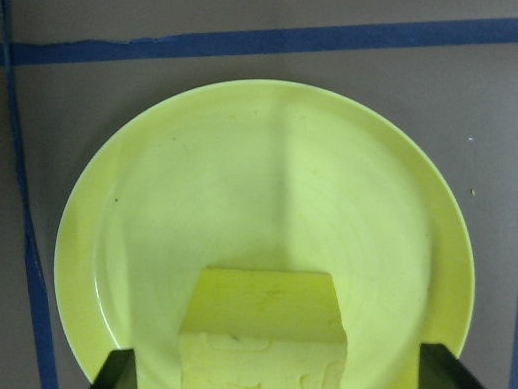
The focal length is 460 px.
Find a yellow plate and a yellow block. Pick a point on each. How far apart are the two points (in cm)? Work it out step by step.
Yellow plate: at (250, 174), depth ≈ 22.2 cm
Yellow block: at (263, 341), depth ≈ 17.4 cm
Difference in the image plane ≈ 6.4 cm
Depth difference = 22.2 − 17.4 = 4.8 cm
Straight-line distance = √(difference in the image plane² + depth difference²) = √(6.4² + 4.8²) = 8.0 cm
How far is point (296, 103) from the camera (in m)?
0.210
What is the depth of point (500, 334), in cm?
23.6
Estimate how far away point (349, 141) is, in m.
0.215
